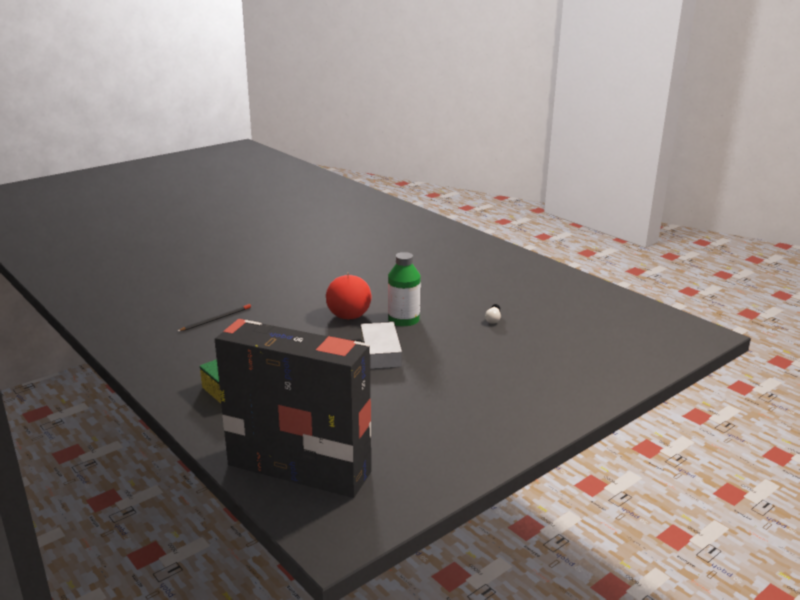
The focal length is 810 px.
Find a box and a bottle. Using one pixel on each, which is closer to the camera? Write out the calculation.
Box: pixel (296, 405), depth ~ 100.3 cm
Bottle: pixel (404, 292), depth ~ 142.4 cm
Depths: 100.3 < 142.4
Answer: box
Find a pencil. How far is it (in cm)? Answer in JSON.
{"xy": [215, 317], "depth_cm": 146.7}
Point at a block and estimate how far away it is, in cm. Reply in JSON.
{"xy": [382, 344], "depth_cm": 133.6}
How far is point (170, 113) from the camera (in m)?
2.404
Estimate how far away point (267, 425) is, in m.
1.034
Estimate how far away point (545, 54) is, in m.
3.599
